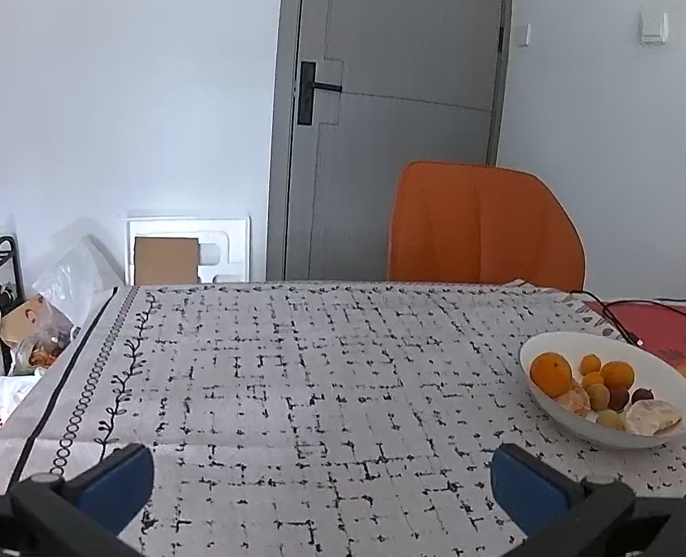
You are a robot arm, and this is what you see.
Prompt: Estimate how far from the lens the spot at column 473, row 492 is. (Unit: millimetres) No need to be exact. Leave out the unit.
Response: 350

Prompt: At what distance from the camera does the spot at column 76, row 160 appear (millimetres)? No need to be exact. Leave out the unit.
Response: 1690

Prompt: From this vantage point, how far off is the spot at column 509, row 388 (millimetres)? No need to be exact. Leave out the unit.
Response: 495

Prompt: What's the as-the-crow-flies distance from the spot at column 585, row 520 to the spot at column 509, row 388 (millimetres)? No need to be exact. Leave out the unit.
Response: 445

Prompt: Distance from camera: which is greater, the spot at column 585, row 520 or the spot at column 184, row 379?
Response: spot at column 184, row 379

Prompt: Is the camera closer to the spot at column 480, row 269 than to the spot at column 54, row 200?
Response: yep

